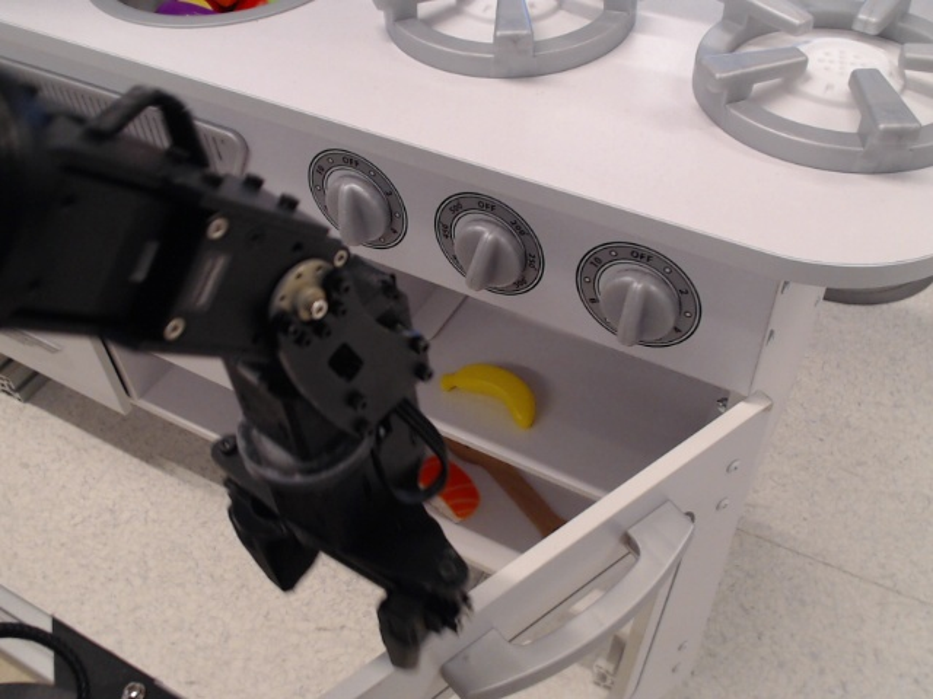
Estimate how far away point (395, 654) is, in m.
0.308
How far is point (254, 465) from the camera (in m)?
0.245
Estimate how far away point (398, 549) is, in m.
0.276
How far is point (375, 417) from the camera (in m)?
0.240
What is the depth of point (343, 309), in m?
0.206
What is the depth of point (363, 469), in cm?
26.5
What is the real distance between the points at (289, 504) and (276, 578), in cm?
7.2
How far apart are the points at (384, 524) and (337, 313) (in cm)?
10.0
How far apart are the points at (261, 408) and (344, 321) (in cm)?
4.4
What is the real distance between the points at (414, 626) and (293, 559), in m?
0.075
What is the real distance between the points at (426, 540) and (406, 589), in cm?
1.8
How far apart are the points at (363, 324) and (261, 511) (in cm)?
12.2
